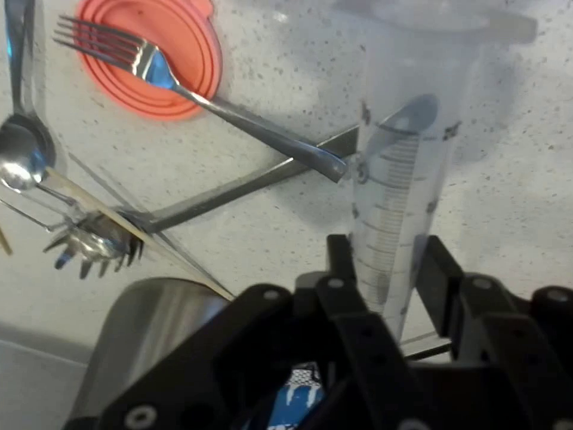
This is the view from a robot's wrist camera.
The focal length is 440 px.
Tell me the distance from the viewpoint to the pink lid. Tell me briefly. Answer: It's roughly 28.3 centimeters from the lens.
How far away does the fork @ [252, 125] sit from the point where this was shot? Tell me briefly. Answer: Estimated at 30.9 centimeters.
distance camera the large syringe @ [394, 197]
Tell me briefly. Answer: Around 15.5 centimeters.
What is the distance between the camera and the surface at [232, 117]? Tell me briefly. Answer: Close to 30.5 centimeters.
